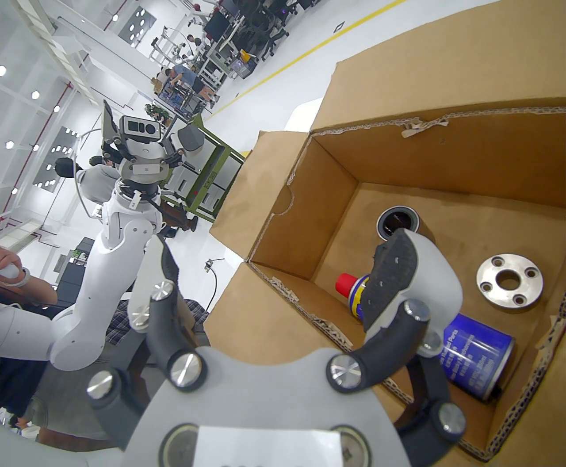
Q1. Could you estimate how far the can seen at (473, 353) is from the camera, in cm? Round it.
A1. 17cm

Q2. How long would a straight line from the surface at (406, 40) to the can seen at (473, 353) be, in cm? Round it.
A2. 34cm

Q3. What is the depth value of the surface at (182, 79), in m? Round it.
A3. 4.30m

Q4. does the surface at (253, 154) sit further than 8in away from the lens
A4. Yes

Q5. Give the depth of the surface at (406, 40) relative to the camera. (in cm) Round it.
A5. 23cm

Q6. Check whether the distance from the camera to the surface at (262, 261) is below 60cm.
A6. Yes

